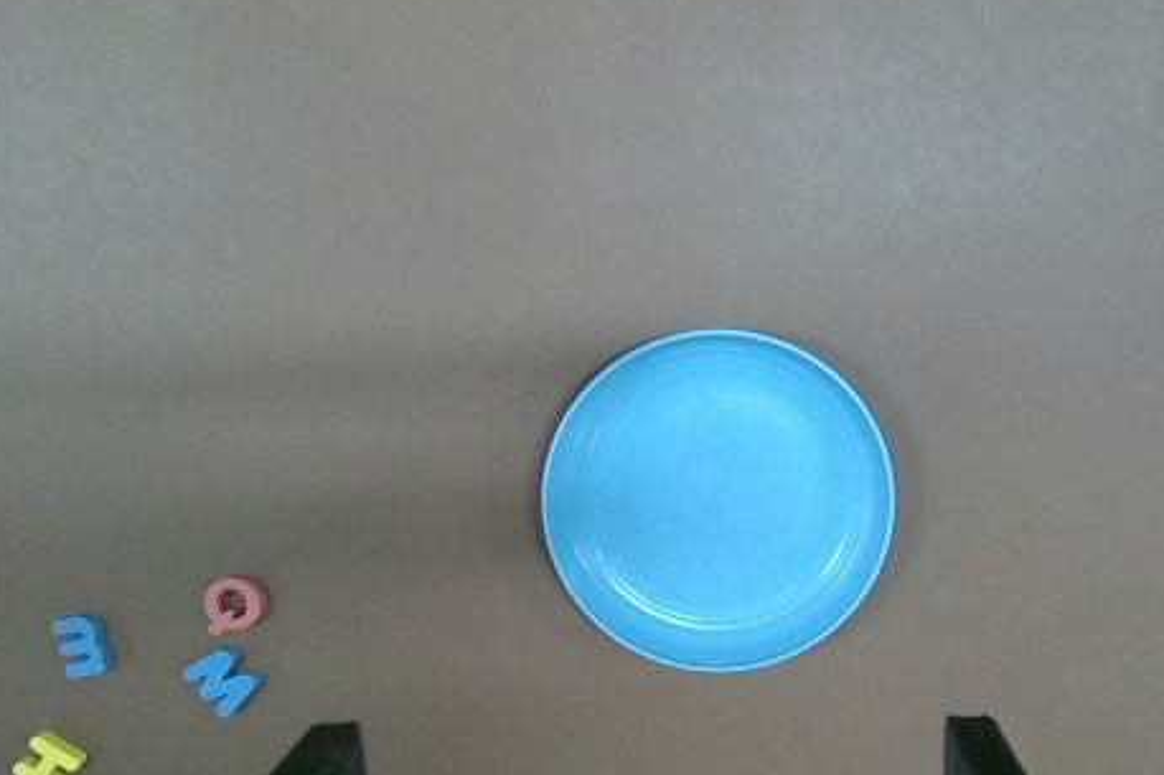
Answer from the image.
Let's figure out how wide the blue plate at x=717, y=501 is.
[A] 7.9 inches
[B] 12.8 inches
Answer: A
